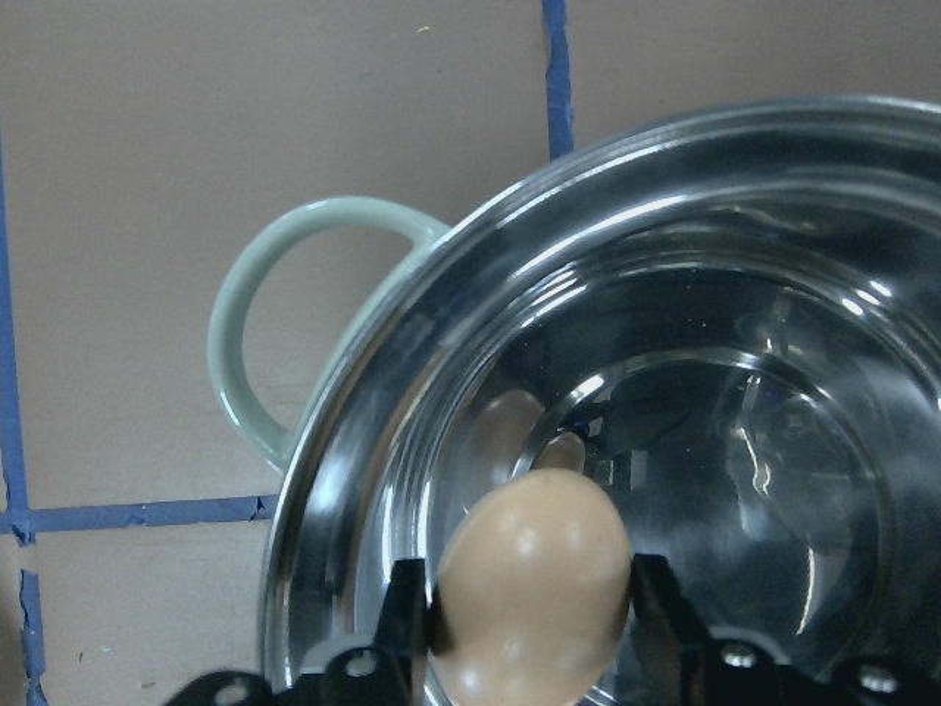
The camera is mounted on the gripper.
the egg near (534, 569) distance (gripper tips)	2 centimeters
